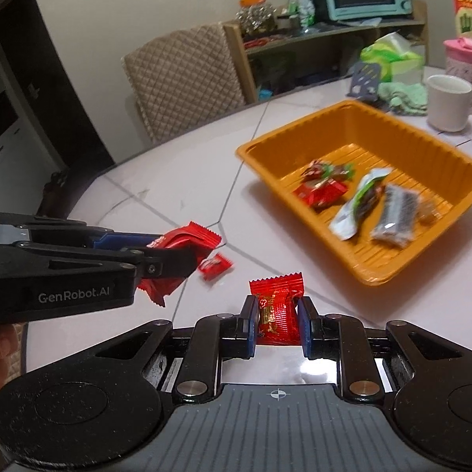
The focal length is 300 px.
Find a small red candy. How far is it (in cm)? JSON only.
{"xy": [215, 265], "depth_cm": 33.3}
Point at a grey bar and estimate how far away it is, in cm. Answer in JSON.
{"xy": [394, 212], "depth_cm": 31.5}
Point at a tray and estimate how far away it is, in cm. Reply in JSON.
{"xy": [373, 275], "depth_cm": 22.5}
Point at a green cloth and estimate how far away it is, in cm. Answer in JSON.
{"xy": [404, 96], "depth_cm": 48.4}
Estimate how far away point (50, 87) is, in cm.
194.2
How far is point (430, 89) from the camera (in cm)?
40.8
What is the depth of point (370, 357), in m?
0.07
